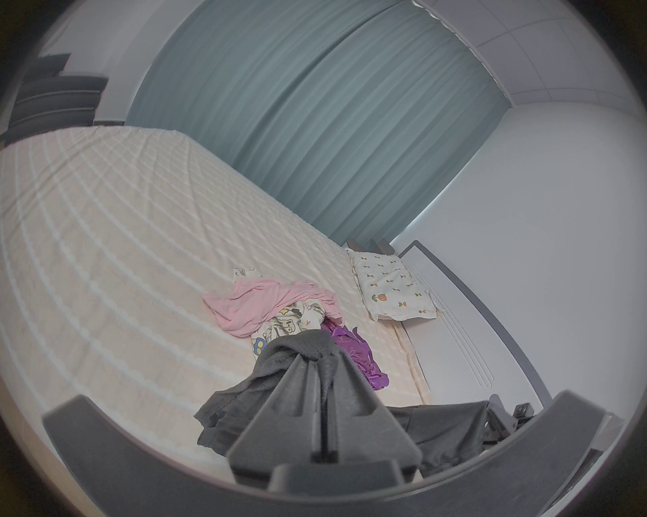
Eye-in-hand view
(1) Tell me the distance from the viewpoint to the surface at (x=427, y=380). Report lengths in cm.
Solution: Approximately 64.6 cm.
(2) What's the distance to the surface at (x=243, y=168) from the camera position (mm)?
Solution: Approximately 1375 mm.
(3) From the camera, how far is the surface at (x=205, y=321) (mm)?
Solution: Approximately 311 mm.
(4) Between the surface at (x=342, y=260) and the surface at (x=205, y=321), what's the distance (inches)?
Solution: Approximately 36.6 in.
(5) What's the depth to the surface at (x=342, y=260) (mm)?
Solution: Approximately 1154 mm.
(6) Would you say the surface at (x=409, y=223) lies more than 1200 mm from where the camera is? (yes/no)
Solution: Yes.
